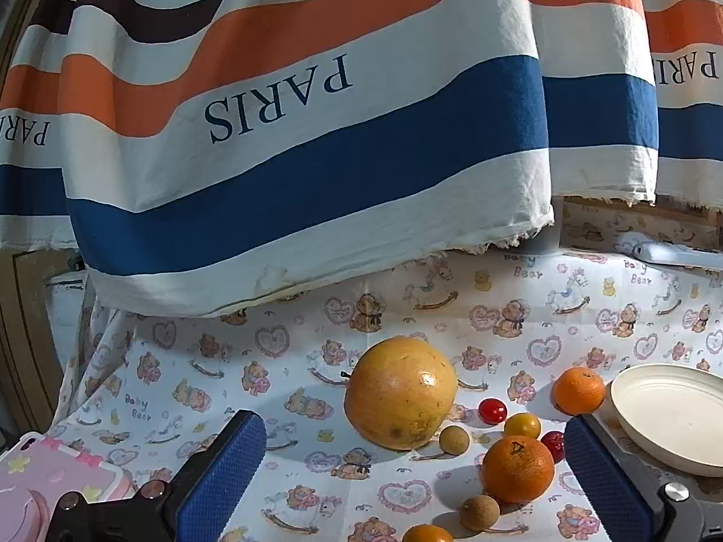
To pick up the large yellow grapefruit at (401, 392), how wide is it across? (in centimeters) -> 7.4 cm
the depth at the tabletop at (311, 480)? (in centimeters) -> 22.9 cm
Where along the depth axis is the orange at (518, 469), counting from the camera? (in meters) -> 0.200 m
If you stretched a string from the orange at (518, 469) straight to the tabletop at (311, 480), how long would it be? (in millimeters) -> 145 mm
